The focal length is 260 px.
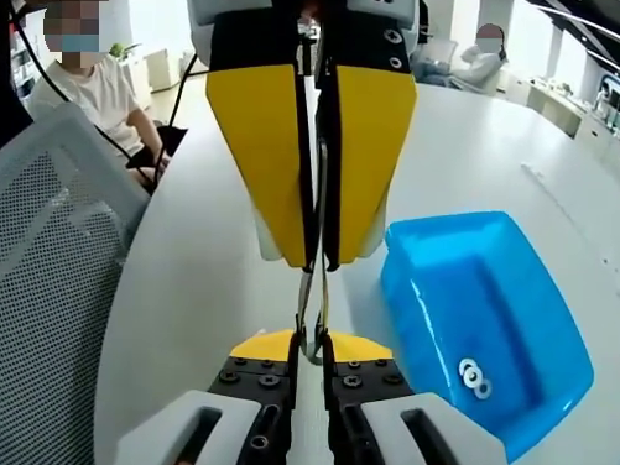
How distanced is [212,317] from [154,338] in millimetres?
50

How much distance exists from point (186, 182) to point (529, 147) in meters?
0.654

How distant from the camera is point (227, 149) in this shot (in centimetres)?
33.5

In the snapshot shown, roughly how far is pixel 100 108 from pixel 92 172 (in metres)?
0.584

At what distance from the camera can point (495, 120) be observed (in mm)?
494

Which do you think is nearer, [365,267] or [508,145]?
[365,267]

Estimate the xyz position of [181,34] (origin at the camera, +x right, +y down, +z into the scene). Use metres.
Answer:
(-2.020, -3.011, 2.798)

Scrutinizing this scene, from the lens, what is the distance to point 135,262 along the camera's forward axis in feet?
0.658

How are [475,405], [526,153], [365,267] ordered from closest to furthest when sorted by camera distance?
[475,405] < [365,267] < [526,153]

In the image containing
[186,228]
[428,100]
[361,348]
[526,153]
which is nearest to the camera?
[361,348]

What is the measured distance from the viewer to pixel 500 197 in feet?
0.903

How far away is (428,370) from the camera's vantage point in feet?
0.396

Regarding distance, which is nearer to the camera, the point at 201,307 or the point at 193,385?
the point at 193,385

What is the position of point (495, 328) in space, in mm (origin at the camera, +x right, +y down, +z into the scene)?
(145, 79, 158)

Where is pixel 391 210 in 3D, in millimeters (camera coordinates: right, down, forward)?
(82, -21, 252)

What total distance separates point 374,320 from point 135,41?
4.805 meters

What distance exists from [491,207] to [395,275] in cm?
20.0

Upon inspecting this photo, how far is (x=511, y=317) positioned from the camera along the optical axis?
0.160 meters

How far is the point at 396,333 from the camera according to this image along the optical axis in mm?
165

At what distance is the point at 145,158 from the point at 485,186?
887mm

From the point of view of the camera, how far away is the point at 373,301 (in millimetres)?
185

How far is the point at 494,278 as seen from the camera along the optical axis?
18.5 cm

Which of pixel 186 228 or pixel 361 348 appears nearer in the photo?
pixel 361 348
